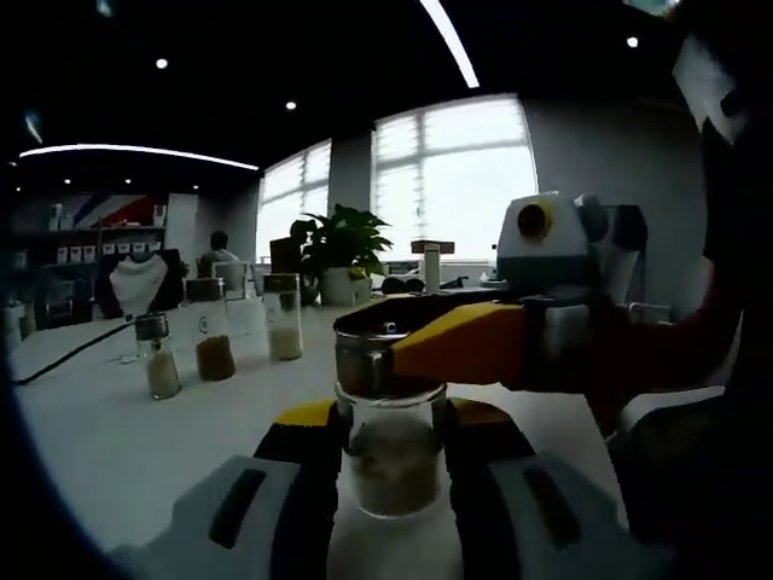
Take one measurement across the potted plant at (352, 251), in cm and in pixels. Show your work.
Physical span ≈ 32.4 cm
Endpoints: (303, 267), (388, 240)
Span in pixels = √((388 - 303)² + (267 - 240)²) = 89 px
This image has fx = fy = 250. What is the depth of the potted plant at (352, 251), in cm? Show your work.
Depth = focal length · physical span / span in pixels = 250 · 32.4 / 89 = 91.0 cm
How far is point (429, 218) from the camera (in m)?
2.416
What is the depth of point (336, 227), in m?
0.873
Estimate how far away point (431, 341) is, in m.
0.068
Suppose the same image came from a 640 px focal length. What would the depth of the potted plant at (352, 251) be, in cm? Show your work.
Depth = focal length · physical span / span in pixels = 640 · 32.4 / 89 = 233.0 cm
